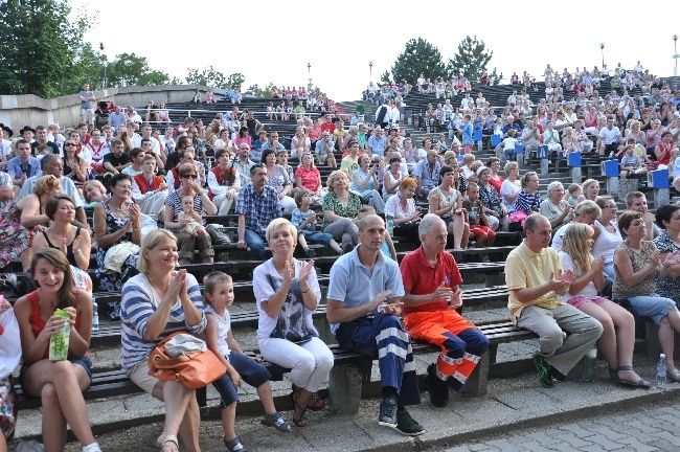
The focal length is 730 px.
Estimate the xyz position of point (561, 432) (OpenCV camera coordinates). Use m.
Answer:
(1.53, 1.43, 5.00)

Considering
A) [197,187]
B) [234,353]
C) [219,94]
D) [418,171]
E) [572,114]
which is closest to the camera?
[234,353]

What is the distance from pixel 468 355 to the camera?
5.23 m

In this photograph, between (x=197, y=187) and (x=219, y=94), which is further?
(x=219, y=94)

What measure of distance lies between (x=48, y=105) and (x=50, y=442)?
54.4ft

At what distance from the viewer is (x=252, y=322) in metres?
5.72

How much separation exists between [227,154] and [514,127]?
40.6ft

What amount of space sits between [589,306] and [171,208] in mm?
4205

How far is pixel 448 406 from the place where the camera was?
5.34 meters

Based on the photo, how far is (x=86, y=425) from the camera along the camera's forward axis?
4.05m

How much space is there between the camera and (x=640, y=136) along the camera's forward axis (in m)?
15.8

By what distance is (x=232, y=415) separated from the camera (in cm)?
443

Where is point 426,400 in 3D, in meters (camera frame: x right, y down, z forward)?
(0.65, 1.32, 5.48)

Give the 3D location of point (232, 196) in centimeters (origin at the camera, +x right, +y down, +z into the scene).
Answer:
(-144, -40, 976)

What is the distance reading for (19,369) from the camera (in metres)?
4.62

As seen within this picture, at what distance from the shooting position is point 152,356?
425cm

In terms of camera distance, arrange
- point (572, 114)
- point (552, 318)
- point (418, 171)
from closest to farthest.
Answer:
point (552, 318), point (418, 171), point (572, 114)

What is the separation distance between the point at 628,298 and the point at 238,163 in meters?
6.52

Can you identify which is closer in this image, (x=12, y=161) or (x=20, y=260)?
(x=20, y=260)

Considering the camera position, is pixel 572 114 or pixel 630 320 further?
pixel 572 114

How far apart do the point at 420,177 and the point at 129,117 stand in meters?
10.1

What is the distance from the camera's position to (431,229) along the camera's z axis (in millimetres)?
5371

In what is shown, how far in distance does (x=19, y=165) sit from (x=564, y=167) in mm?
12578
